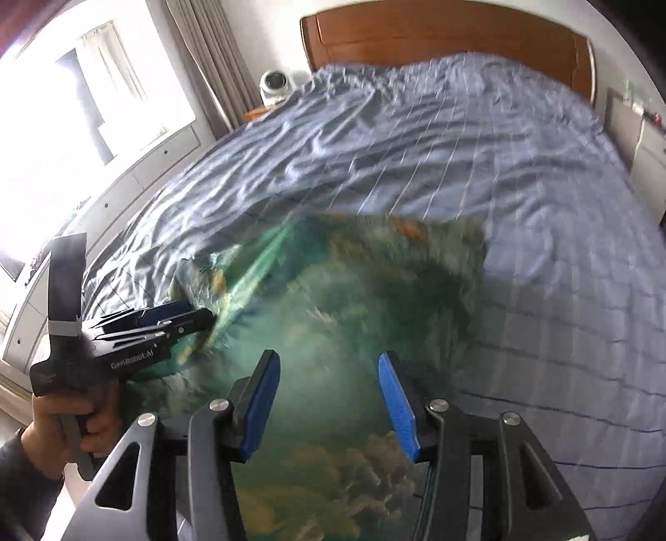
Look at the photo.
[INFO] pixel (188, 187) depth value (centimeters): 60
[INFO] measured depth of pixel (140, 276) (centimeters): 43
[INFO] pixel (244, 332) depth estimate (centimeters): 19
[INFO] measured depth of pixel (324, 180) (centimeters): 44
